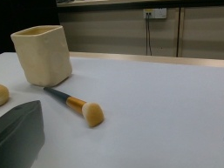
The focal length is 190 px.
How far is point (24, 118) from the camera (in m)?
0.074
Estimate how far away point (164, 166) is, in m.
0.203
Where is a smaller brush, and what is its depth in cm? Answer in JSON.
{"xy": [74, 105], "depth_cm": 29.9}
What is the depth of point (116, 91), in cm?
35.2
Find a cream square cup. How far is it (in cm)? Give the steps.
Pixel: (43, 55)
Opposite edges: (20, 64), (67, 48)
Apparent span = sqrt((67 - 20)^2 + (64 - 48)^2) = 50 px
Physical span ≈ 9.8 cm
Distance from the camera = focal length * physical span / apparent span = 190 * 9.8 / 50 = 37.2 cm
